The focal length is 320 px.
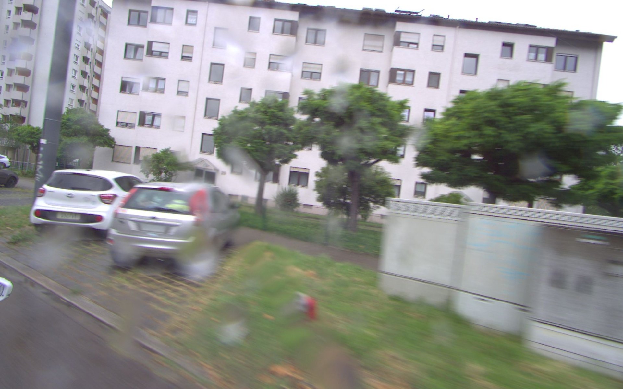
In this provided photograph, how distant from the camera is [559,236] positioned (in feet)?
12.0

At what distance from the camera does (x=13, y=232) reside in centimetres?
685

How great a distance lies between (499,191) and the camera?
9.01 metres

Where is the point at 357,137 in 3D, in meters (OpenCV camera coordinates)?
(1.31, -1.85, 9.42)

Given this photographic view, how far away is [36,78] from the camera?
185 feet

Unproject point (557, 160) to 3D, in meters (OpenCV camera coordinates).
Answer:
(6.45, -1.09, 8.45)

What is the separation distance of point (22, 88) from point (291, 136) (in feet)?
226

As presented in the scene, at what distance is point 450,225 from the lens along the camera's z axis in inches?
187

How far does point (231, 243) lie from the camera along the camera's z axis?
7949 millimetres

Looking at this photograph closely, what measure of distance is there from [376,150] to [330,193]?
5.01 metres

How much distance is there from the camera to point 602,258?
3436 mm

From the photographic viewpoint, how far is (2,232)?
672 cm

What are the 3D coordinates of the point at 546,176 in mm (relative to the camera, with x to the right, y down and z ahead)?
(6212, -693, 8526)

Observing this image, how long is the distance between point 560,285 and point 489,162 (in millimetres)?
6008

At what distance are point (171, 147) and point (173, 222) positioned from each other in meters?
23.0

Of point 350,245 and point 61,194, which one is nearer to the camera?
point 61,194

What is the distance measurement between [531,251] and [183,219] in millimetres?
5002

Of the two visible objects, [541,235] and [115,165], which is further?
[115,165]

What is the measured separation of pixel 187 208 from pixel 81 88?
248 ft

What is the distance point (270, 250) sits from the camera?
7.37m

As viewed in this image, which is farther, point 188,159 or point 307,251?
point 188,159

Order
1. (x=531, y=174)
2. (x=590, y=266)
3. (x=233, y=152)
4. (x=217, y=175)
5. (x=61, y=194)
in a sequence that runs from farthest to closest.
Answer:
(x=217, y=175) → (x=233, y=152) → (x=531, y=174) → (x=61, y=194) → (x=590, y=266)

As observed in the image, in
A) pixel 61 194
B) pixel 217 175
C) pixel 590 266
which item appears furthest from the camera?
pixel 217 175
